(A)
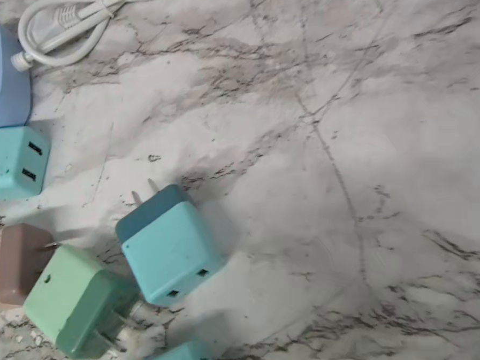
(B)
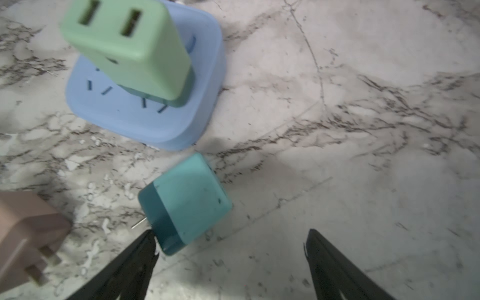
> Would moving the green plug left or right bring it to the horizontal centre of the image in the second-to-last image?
Right
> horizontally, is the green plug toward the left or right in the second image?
Left
